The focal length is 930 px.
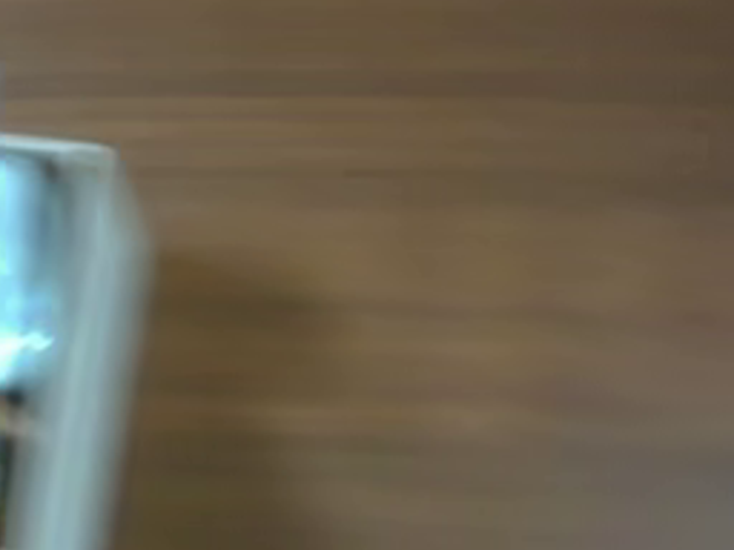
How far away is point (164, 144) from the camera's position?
417 mm

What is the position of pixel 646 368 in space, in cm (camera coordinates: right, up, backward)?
(11.1, -3.9, -40.5)

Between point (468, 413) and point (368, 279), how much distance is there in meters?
0.070

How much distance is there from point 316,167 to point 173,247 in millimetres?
73

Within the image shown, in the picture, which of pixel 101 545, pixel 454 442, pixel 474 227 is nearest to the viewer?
pixel 101 545

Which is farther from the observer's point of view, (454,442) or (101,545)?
(454,442)

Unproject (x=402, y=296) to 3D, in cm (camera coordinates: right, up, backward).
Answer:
(1.4, -0.9, -40.5)

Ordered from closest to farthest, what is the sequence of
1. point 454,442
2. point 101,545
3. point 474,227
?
point 101,545 < point 454,442 < point 474,227

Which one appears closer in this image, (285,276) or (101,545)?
(101,545)

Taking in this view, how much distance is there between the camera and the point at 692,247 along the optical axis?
0.422 meters

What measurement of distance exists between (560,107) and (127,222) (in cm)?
19.7

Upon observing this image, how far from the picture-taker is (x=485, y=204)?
420 millimetres

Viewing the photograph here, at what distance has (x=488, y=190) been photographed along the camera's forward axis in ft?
1.385

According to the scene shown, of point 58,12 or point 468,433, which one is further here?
point 58,12

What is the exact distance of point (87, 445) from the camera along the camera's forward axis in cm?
33.2

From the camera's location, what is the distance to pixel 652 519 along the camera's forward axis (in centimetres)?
38.7

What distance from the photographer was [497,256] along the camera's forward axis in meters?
0.414

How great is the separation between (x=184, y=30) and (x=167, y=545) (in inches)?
9.26

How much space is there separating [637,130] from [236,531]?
0.244 metres

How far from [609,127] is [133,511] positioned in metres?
0.263

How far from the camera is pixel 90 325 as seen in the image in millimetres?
312

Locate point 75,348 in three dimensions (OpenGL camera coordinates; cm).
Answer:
(-9.6, -2.4, -29.6)

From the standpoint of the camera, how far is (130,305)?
38.7cm
